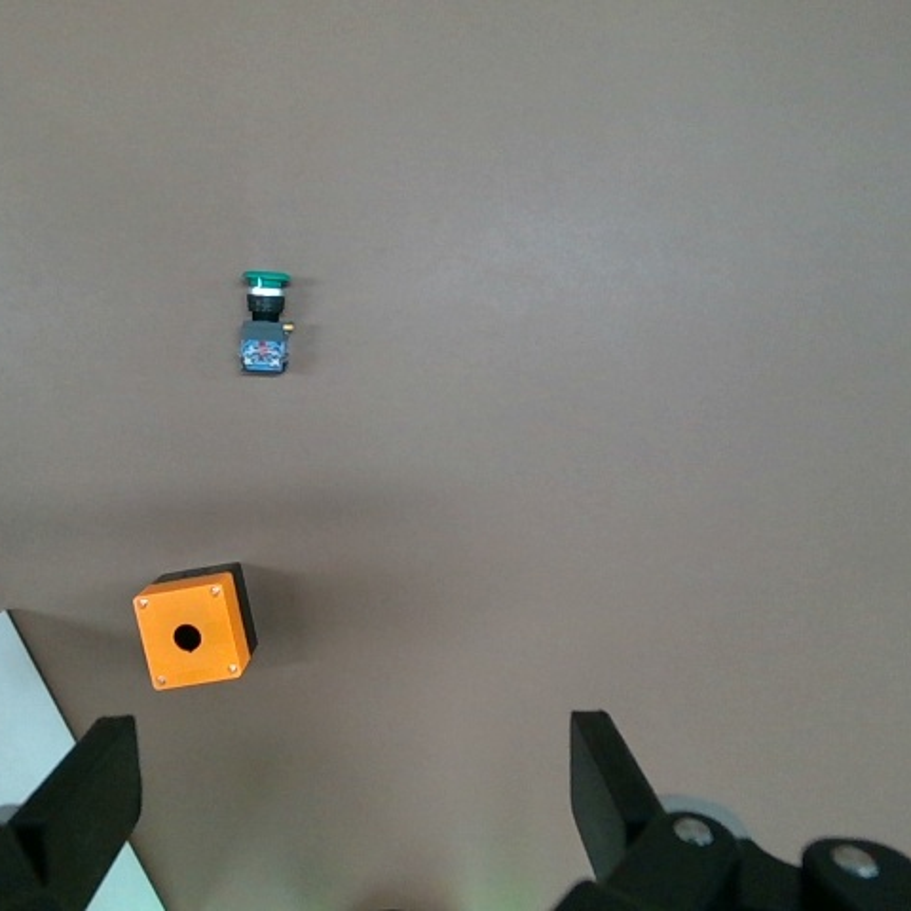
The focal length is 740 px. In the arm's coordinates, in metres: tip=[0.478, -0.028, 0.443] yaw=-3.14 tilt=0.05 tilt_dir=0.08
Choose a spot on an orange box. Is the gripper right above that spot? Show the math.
Orange box: at (194, 612)
Spot straight below the gripper: (411, 465)
Error right in the image ≈ -0.167 m
Error up in the image ≈ -0.106 m
Image right, in the arm's axes = (cos(yaw), sin(yaw)) = (cos(-3.14), sin(-3.14)) = (-1.000, -0.002)
Image up, in the arm's axes = (-sin(yaw), cos(yaw)) = (0.002, -1.000)
Move = error right * image right + error up * image up = -0.167 * (-1.000, -0.002) + (-0.106) * (0.002, -1.000) = (0.167, 0.106) m
New position = tip + move = (0.478, -0.028) + (0.167, 0.106) = (0.645, 0.078) m
Length of the move = sqrt(0.167^2 + 0.106^2) = 0.198 m
Lined up (within 0.02 m)? 0.198 >= 0.02, so no
